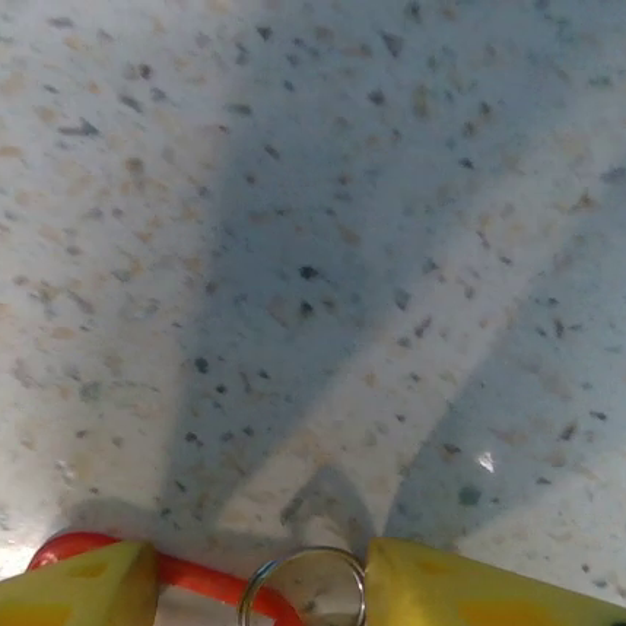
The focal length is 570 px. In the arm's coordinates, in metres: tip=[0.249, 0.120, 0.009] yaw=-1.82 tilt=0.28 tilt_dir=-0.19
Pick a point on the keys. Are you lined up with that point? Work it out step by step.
Keys: pixel (206, 615)
Where the gripper would land: (258, 566)
Error right in the picture: about -0.009 m
Error up in the picture: about -0.009 m
Picture right, in the arm's axes = (cos(yaw), sin(yaw)) = (cos(-1.82), sin(-1.82)) = (-0.247, -0.969)
Picture up, in the arm's axes = (-sin(yaw), cos(yaw)) = (0.969, -0.247)
Move = error right * picture right + error up * picture up = -0.009 * (-0.247, -0.969) + (-0.009) * (0.969, -0.247) = (-0.006, 0.011) m
Target = tip + move = (0.249, 0.120) + (-0.006, 0.011) = (0.243, 0.131) m
Distance to move = sqrt((-0.006)^2 + 0.011^2) = 0.013 m
Lined up (within 0.02 m)? 0.013 < 0.02, so yes
